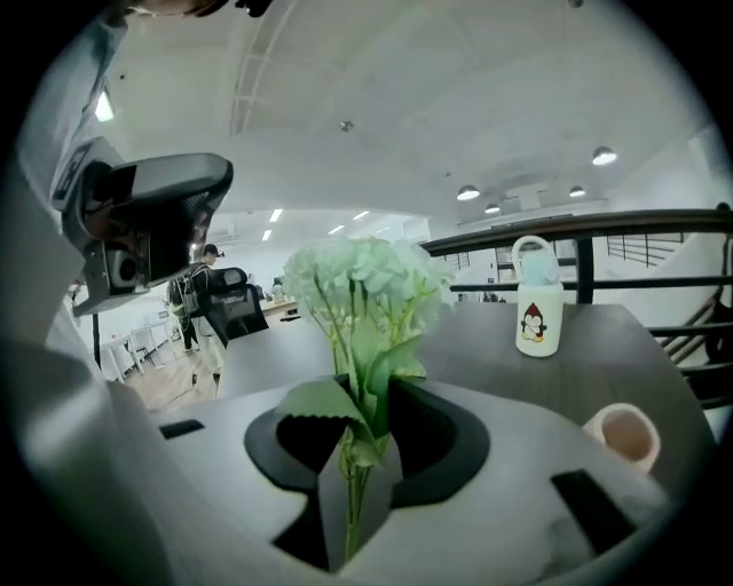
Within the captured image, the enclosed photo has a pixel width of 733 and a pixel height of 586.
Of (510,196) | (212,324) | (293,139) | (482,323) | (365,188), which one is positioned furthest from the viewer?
(510,196)

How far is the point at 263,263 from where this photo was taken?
6.153 m

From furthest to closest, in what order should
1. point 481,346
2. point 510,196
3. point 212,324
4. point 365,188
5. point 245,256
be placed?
point 245,256
point 510,196
point 365,188
point 212,324
point 481,346

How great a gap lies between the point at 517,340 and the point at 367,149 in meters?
4.222

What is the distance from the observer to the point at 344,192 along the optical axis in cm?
318.3

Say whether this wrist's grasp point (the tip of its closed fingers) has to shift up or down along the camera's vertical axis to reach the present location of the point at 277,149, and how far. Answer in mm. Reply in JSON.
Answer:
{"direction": "up", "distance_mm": 2386}

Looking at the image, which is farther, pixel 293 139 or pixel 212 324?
pixel 293 139

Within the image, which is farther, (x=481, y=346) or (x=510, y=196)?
(x=510, y=196)

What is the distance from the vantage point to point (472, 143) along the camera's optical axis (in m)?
2.888

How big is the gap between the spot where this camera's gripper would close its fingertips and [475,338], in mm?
376

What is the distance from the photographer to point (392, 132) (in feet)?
8.769

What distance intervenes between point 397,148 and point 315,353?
429.2 cm

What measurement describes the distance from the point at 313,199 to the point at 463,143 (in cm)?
358.4

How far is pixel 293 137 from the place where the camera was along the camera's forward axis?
2.251 m

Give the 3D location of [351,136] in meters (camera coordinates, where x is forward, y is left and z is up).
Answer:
(2.679, 0.339, 2.956)

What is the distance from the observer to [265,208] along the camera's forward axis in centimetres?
241.3

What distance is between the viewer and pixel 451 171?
392.8 cm

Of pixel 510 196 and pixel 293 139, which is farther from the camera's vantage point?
pixel 510 196

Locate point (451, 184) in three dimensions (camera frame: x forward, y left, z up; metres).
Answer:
(4.576, -2.579, 3.263)

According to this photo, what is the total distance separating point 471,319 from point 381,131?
384.0 cm

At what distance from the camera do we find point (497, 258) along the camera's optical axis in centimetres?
646.8

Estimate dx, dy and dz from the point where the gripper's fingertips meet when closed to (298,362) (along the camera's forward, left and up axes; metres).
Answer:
(0.294, 0.171, -0.130)

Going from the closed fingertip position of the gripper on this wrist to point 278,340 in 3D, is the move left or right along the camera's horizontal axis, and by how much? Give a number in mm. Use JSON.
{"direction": "left", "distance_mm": 324}

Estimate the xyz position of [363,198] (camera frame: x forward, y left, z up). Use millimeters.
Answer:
(3486, 108, 1980)

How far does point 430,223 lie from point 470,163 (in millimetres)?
2208

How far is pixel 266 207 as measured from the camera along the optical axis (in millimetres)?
2413

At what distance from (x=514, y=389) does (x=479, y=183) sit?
6466mm
